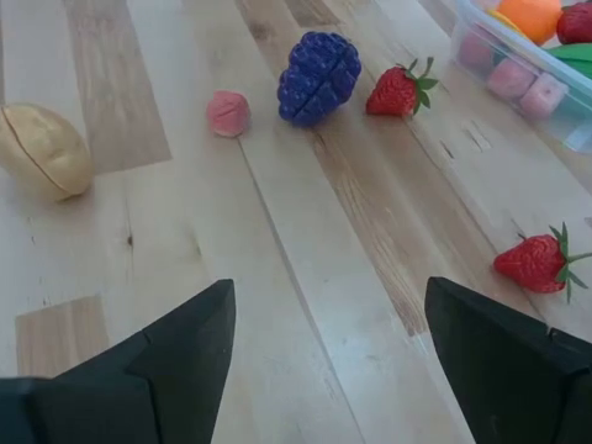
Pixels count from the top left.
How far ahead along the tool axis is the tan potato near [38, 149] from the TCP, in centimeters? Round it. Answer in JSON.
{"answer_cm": 10}
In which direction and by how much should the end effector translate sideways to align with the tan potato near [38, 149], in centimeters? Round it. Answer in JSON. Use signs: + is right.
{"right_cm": -14}
